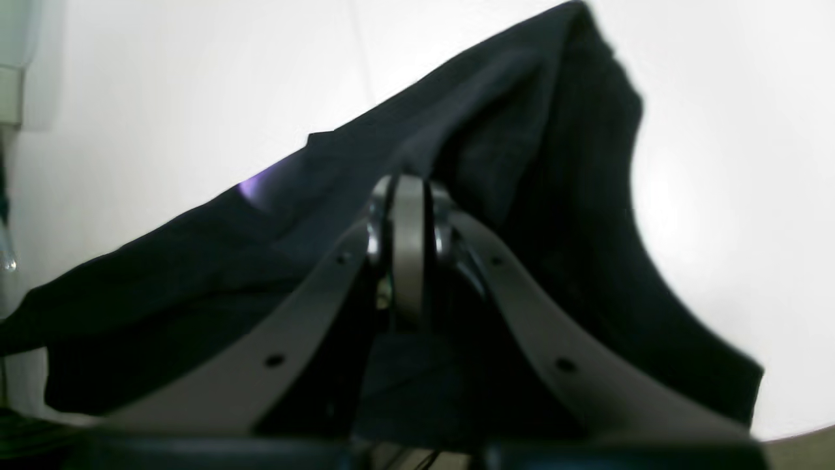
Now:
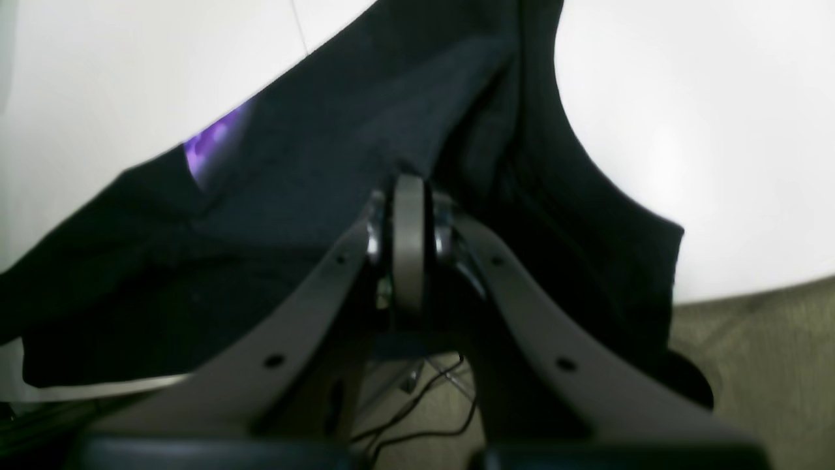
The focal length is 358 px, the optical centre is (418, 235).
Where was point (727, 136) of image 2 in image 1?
[801, 274]
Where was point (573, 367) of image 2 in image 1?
on the gripper
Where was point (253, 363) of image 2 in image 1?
on the gripper
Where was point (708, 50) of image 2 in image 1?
[782, 187]
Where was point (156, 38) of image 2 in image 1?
[227, 100]
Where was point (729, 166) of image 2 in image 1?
[802, 304]
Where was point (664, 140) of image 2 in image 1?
[734, 268]
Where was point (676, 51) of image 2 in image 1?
[750, 183]
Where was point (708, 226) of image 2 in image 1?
[777, 361]
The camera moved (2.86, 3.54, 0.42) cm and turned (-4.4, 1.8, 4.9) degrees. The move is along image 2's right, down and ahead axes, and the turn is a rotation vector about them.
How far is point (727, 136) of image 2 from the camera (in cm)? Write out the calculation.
Match in image 1: (801, 274)
Lens distortion: small
Corrected for the turn = (801, 274) rotated by (4.4, -1.8, -4.9) degrees = (778, 214)
Shift in y = 214 - 136 = 78 px
Pixels from centre = 214 - 235 = -21 px
Depth = (focal length · move down - pixels from centre · move ahead) / shift = (358 · 3.54 - (-21) · 0.42) / 78 = (1267.32 - (-8.82)) / 78 = 1276.14 / 78 = 16.4 cm
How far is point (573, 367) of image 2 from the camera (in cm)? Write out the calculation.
Match in image 1: it moves with the camera, so can't triangulate
Depth by eye ≈ 5.7 cm
